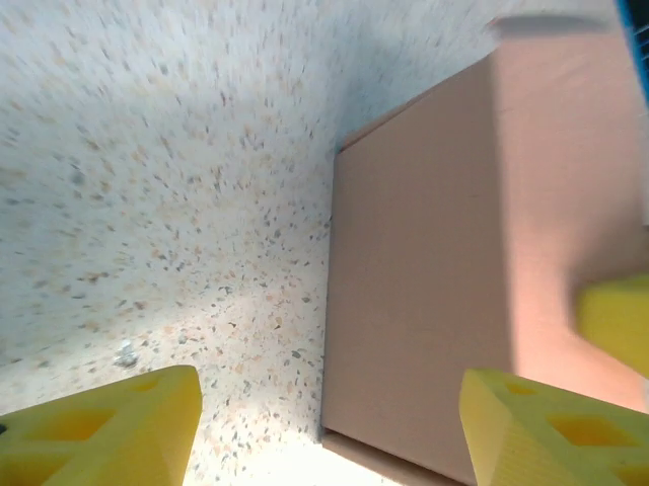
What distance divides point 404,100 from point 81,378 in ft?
0.759

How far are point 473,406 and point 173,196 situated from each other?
5.49 inches

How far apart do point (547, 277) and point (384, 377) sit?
7.2cm

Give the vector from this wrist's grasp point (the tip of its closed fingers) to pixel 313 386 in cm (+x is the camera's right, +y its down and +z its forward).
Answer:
(-0.6, 3.5, 9.6)

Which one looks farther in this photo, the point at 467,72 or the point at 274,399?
the point at 274,399

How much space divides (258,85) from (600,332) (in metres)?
0.179

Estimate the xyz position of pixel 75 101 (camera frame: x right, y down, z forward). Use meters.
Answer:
(-0.099, -0.056, 0.155)

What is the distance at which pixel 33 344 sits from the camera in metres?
0.135

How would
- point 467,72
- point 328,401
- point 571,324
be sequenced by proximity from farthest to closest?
point 328,401, point 467,72, point 571,324

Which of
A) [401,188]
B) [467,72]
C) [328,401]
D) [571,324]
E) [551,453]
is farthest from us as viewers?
[328,401]

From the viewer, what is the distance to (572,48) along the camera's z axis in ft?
0.425

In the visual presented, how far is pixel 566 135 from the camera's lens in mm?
124

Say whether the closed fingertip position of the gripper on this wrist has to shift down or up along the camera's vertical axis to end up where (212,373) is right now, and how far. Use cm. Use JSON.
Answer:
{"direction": "down", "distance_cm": 2.1}

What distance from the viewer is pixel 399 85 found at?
0.258 meters

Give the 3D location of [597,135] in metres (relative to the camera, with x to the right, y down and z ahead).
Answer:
(0.087, -0.034, 0.124)

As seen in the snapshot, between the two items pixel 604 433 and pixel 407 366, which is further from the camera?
pixel 407 366

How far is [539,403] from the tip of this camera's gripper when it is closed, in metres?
0.044

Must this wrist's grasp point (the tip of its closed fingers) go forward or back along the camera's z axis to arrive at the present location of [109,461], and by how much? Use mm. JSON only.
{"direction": "back", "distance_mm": 36}

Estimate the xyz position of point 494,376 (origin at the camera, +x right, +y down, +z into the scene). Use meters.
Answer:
(0.036, 0.028, 0.082)

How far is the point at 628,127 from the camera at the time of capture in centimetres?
12.5

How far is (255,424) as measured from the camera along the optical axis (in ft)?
0.561

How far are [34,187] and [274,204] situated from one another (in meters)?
0.096

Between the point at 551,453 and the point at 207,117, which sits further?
the point at 207,117

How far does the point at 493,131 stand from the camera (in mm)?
127

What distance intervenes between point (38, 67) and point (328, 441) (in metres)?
0.197

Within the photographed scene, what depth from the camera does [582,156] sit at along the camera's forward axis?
4.81 inches

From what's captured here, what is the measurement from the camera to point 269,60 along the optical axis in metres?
0.207
